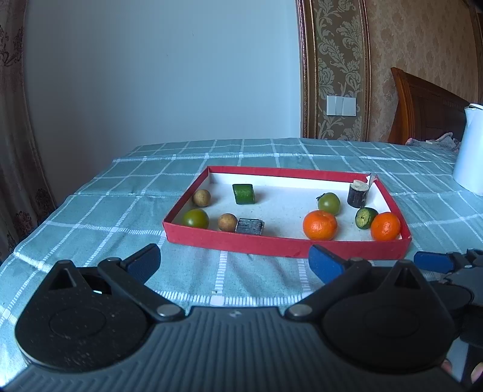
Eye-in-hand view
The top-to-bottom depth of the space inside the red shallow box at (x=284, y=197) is 1.2 inches.
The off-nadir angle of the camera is 61 deg.
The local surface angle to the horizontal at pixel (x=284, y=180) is 69 deg.
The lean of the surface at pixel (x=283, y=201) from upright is 88 deg.
